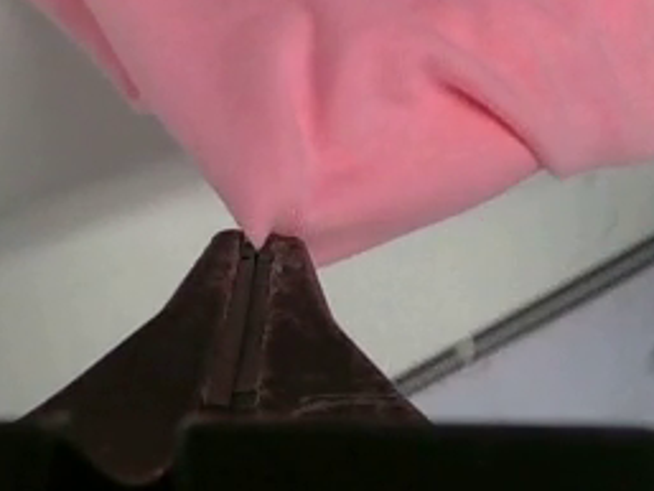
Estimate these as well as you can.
Which sits closer to the camera, the point at (502, 265) or the point at (250, 189), in this frame?
Answer: The point at (250, 189)
Calculate the distance from the point at (64, 326) to the point at (502, 265).
Answer: 189 mm
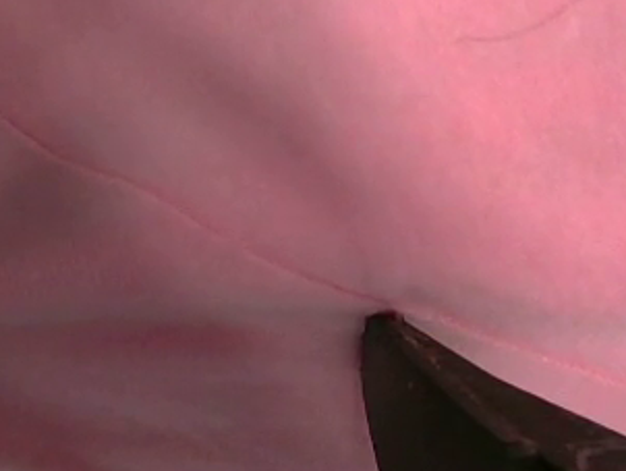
Which sits closer to the camera, the point at (175, 399) or the point at (517, 463), in this frame?
Answer: The point at (517, 463)
Calculate the distance from the point at (175, 399) to the point at (63, 46).
Answer: 68 mm
